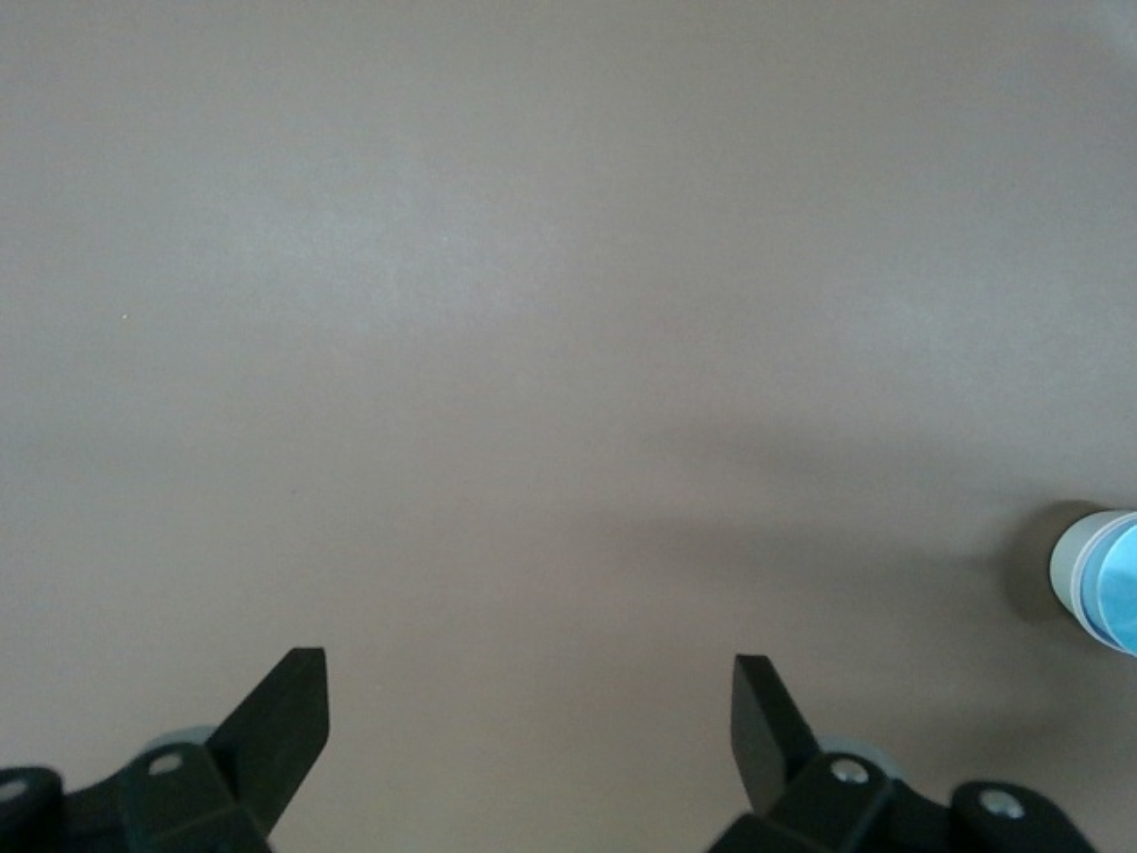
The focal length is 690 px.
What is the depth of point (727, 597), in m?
0.599
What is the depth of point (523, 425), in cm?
58.8
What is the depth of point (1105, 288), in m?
0.566
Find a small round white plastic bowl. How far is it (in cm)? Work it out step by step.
Pixel: (1095, 551)
Edge pixels: (1093, 514), (1093, 635)
Size in pixels = 635 - 514 = 121 px
Real size ≈ 9.8 cm
Depth = focal length × real size / size in pixels = 690 × 9.8 / 121 = 55.9 cm
